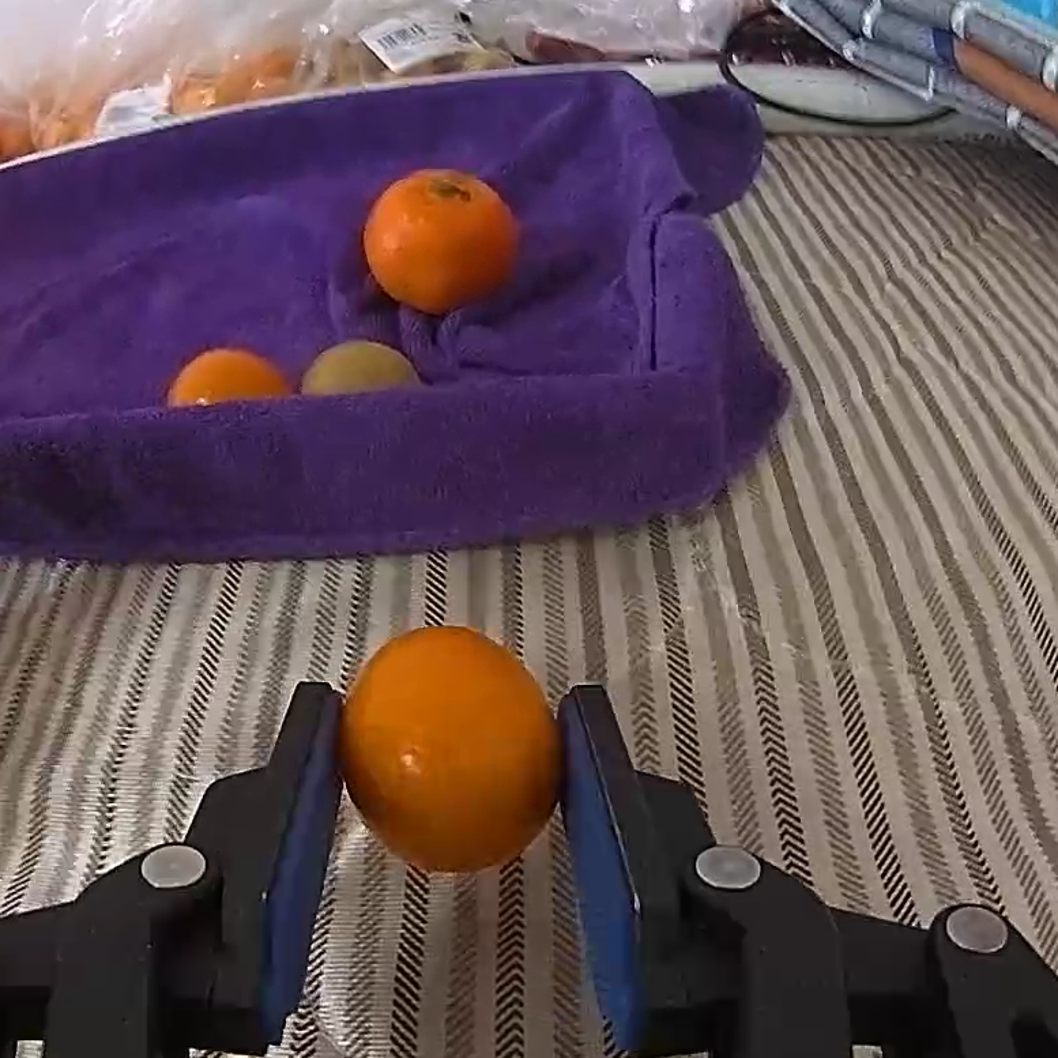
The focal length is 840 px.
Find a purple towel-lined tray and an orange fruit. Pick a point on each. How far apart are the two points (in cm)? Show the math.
Purple towel-lined tray: pixel (603, 390), depth ≈ 15.6 cm
Orange fruit: pixel (451, 746), depth ≈ 10.2 cm
Offset across the image ≈ 5.9 cm
Depth offset = 15.6 - 10.2 = 5.4 cm
Distance = √(offset across the image² + depth offset²) = √(5.9² + 5.4²) = 8.0 cm
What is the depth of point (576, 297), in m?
0.230
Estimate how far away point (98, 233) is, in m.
0.328
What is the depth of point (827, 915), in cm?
6.7
